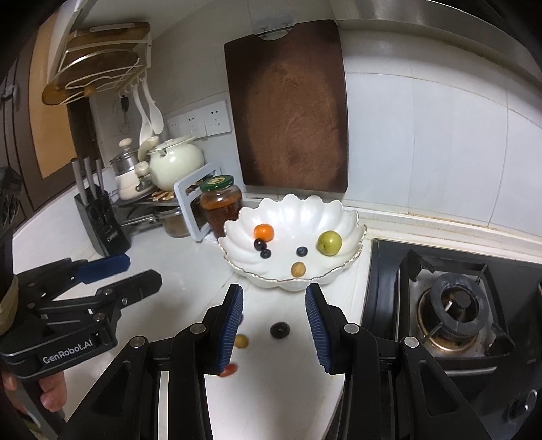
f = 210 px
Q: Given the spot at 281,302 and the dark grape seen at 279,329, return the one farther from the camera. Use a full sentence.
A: Between the spot at 281,302 and the dark grape seen at 279,329, the one lying at greater depth is the spot at 281,302.
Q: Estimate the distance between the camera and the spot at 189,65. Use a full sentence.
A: Measured from the camera, the spot at 189,65 is 16.4 inches away.
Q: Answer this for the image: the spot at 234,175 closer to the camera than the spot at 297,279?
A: no
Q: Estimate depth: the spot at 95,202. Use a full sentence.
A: From the viewpoint of this photo, the spot at 95,202 is 15.8 inches away.
